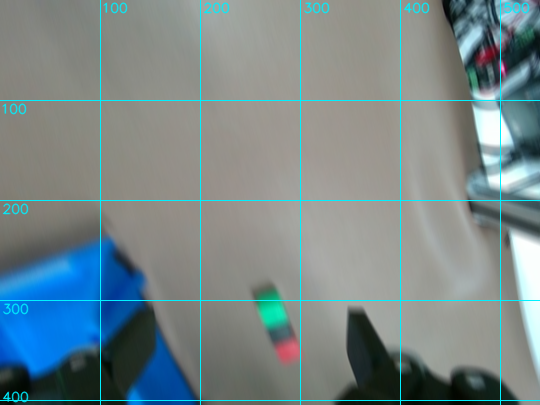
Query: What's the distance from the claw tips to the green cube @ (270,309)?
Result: 334 millimetres.
